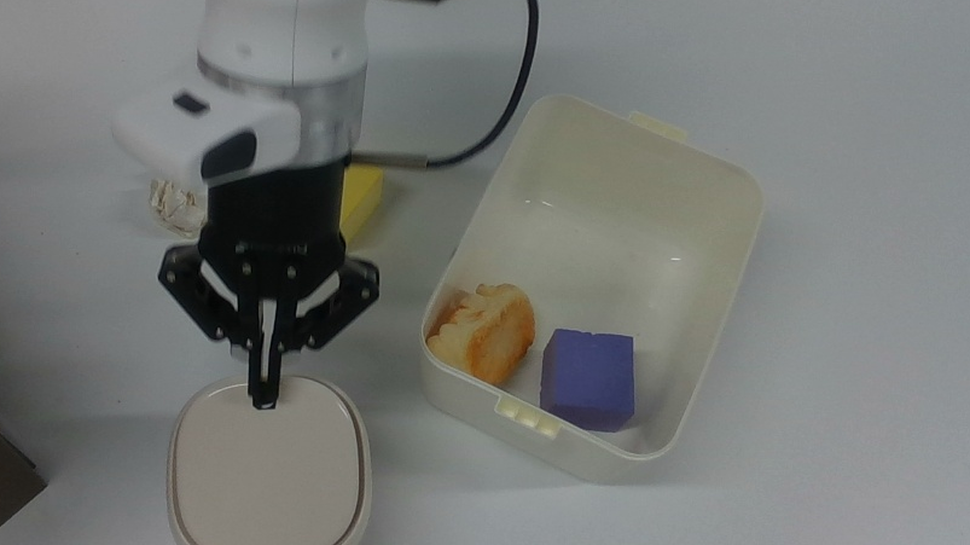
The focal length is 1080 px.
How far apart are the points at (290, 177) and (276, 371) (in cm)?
14.9
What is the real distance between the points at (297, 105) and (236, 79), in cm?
3.2
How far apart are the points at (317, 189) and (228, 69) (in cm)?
8.3
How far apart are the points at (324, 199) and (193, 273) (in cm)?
10.0
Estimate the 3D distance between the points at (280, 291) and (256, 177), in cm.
8.7
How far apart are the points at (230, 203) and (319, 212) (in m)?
0.05
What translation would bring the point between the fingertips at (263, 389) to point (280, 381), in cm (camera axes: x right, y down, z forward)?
1.1, -0.7, -1.3
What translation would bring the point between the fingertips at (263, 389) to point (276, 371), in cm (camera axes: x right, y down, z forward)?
0.9, -1.4, -2.2
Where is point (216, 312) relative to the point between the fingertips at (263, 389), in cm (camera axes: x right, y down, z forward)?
-2.6, -5.0, -2.4
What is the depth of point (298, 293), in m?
0.61
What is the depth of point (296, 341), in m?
0.64
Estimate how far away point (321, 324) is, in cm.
63.1
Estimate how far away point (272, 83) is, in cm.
51.6
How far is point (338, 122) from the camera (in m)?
0.54
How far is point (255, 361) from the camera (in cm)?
64.8
